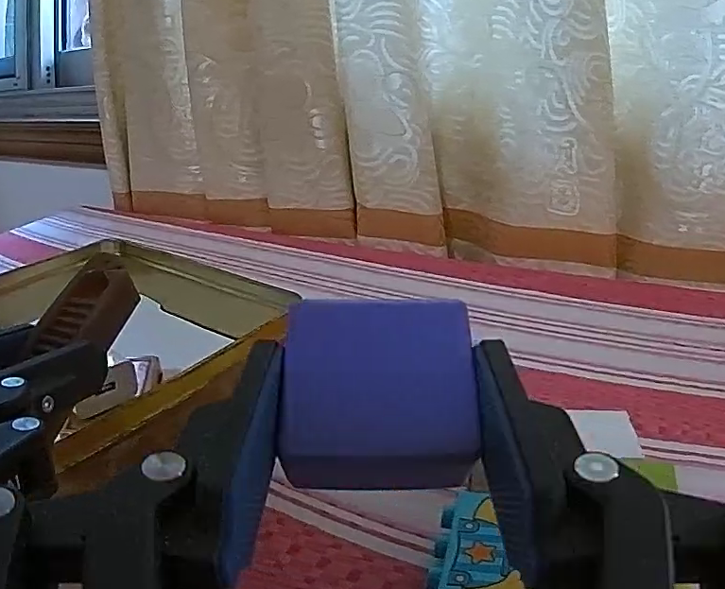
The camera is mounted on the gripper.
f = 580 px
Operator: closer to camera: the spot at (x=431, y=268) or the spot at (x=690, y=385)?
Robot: the spot at (x=690, y=385)
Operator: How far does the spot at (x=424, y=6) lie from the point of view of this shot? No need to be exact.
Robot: around 483 mm
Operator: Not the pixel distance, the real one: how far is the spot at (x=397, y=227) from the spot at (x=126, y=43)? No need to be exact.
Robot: around 375 mm
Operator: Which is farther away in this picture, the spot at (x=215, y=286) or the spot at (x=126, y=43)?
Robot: the spot at (x=126, y=43)
